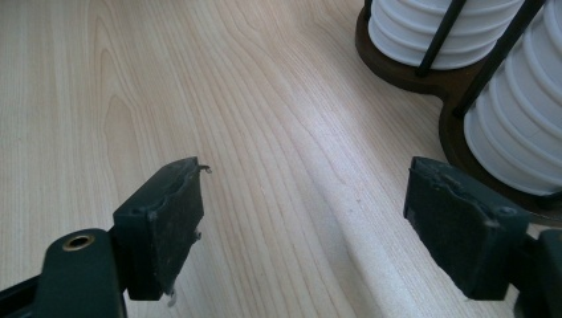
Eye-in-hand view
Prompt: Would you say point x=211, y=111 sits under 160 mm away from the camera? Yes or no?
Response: No.

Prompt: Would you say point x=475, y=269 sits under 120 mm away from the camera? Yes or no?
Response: Yes.

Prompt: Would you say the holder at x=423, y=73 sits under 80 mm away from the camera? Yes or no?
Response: No.

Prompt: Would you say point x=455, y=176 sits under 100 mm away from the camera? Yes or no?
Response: Yes.

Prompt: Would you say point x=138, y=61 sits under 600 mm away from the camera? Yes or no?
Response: Yes.

